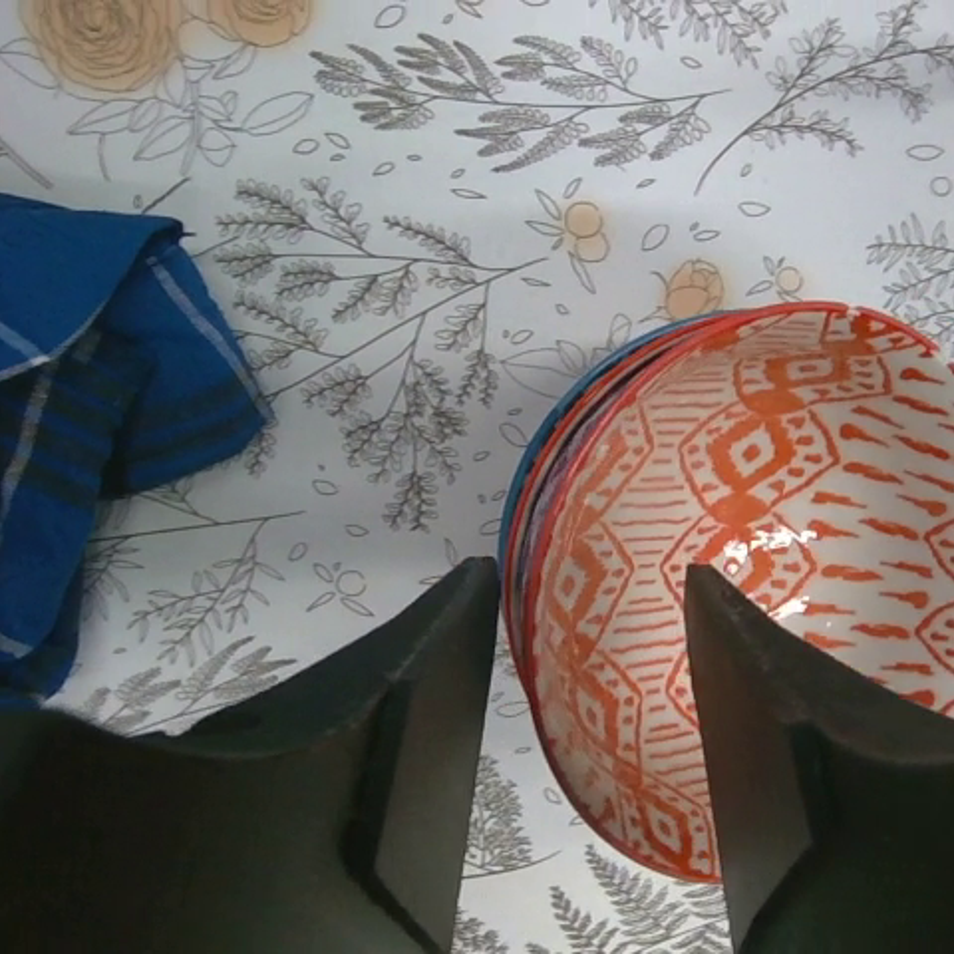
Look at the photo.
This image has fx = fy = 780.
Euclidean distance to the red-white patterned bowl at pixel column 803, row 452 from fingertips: 7 cm
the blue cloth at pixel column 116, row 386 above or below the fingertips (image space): above
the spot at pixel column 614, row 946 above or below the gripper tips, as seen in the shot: below
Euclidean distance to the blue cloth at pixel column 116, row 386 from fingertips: 13 cm
